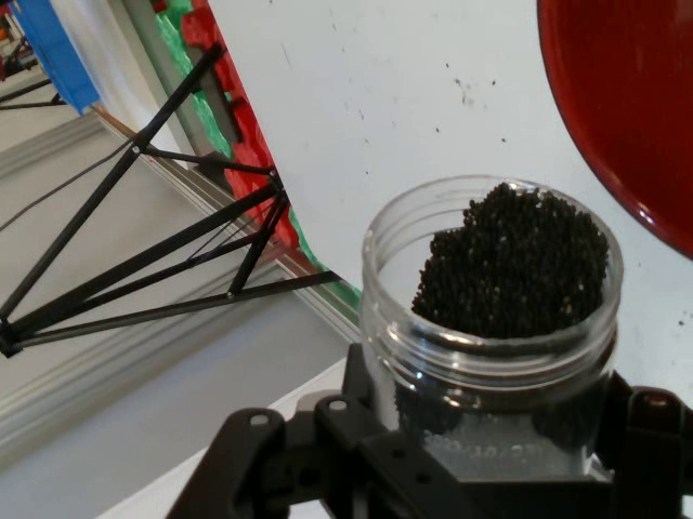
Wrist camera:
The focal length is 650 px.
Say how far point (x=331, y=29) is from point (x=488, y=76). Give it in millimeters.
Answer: 177 millimeters
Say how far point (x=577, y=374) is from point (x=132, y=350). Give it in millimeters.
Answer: 1050 millimeters
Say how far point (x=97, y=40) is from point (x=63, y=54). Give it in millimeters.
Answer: 422 millimeters
